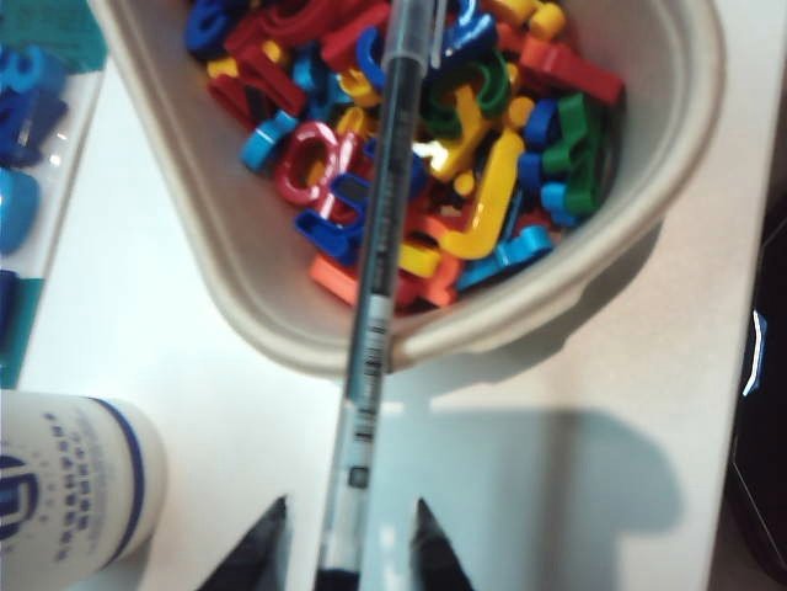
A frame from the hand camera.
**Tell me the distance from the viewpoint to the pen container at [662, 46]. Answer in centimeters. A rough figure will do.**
11 cm

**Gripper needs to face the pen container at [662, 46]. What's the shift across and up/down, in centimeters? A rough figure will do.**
6 cm right; 7 cm up

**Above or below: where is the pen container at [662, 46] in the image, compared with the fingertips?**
above

